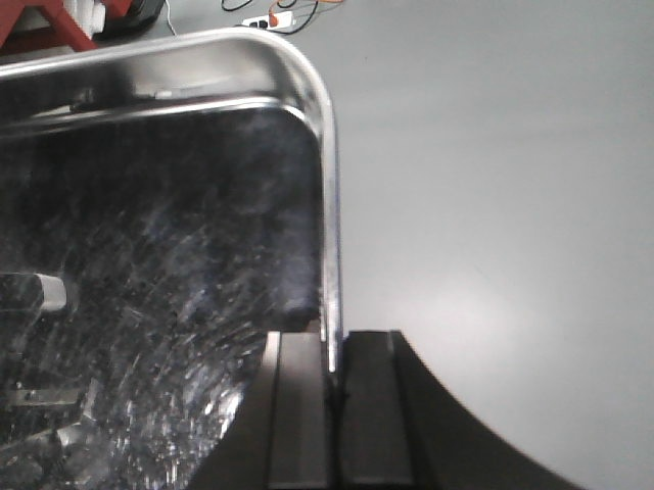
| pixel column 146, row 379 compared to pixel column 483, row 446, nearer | Pixel column 483, row 446 |
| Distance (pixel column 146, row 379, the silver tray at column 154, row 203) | 69 millimetres |
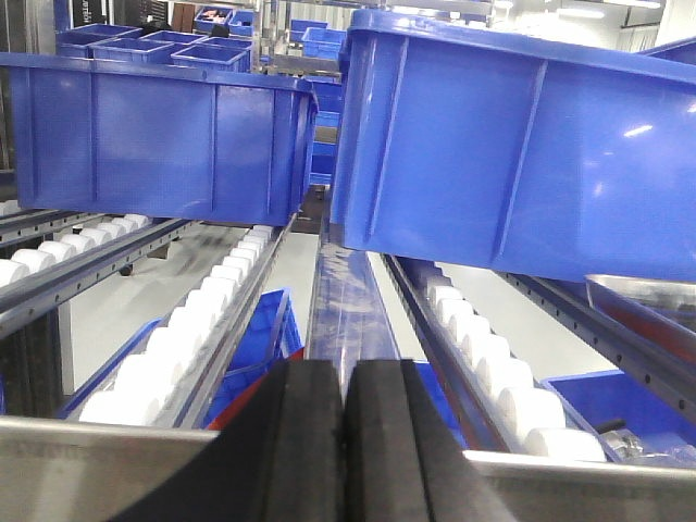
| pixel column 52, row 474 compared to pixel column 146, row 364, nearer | Pixel column 52, row 474 |
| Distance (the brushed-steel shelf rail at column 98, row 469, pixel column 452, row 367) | 214 millimetres |
